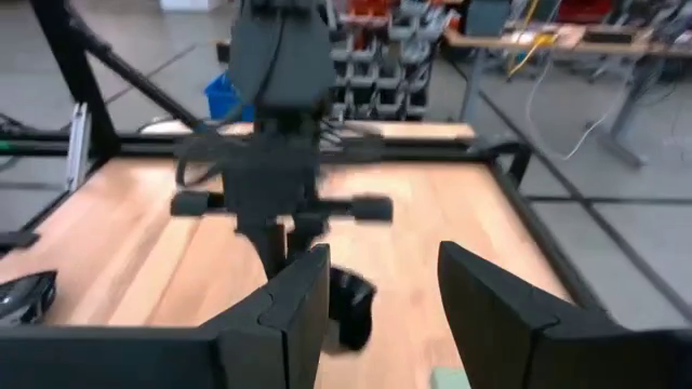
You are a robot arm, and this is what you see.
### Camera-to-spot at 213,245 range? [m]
0.480m.

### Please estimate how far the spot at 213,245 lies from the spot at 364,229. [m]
0.214m.

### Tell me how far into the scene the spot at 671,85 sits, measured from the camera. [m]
3.729m.

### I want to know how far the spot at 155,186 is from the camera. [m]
0.592m.

